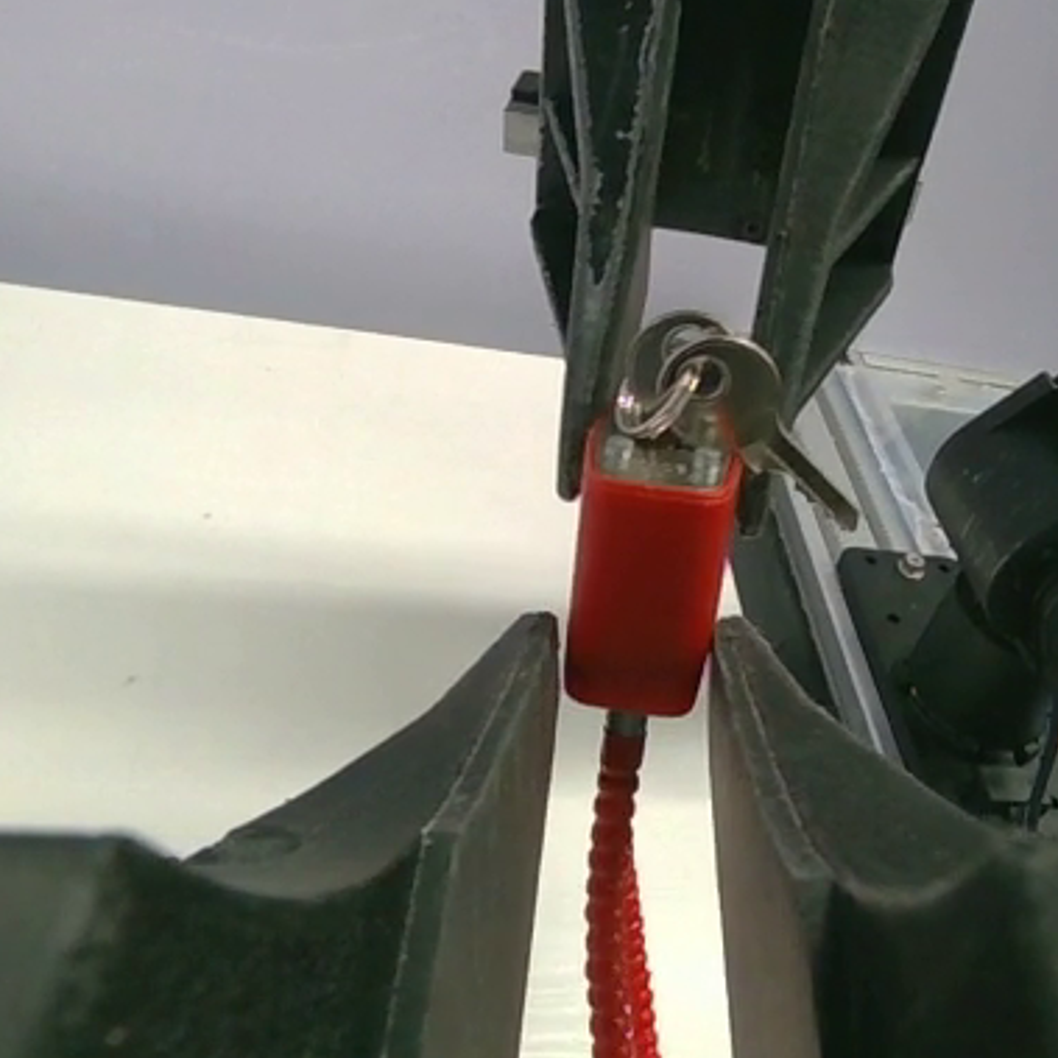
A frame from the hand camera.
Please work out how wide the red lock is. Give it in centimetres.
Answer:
about 1.7 centimetres
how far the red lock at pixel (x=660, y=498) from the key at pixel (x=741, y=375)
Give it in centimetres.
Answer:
about 1.9 centimetres
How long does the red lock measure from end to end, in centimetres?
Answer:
about 3.4 centimetres
